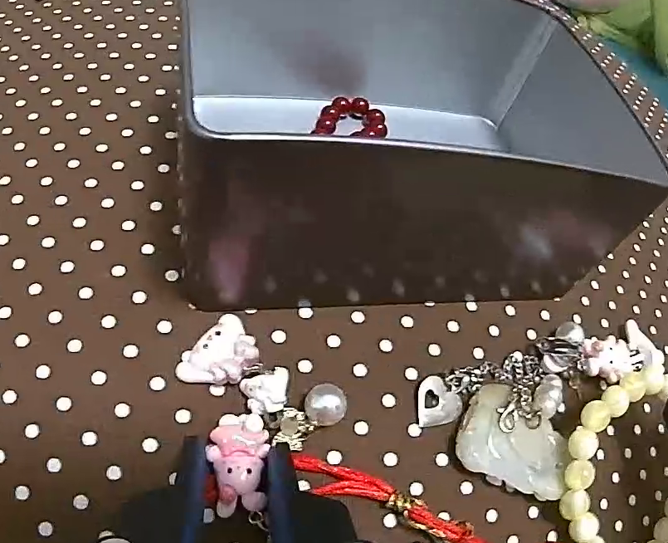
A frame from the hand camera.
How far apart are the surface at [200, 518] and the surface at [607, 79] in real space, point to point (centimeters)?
Just about 18.6 cm.
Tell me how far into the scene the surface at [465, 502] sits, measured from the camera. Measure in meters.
Roughly 0.135 m from the viewpoint.
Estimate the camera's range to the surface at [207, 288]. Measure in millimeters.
Depth: 135 mm.
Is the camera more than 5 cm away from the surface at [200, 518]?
Yes
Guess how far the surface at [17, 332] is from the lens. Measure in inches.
It's about 5.0 in away.
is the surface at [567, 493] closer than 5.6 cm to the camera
No
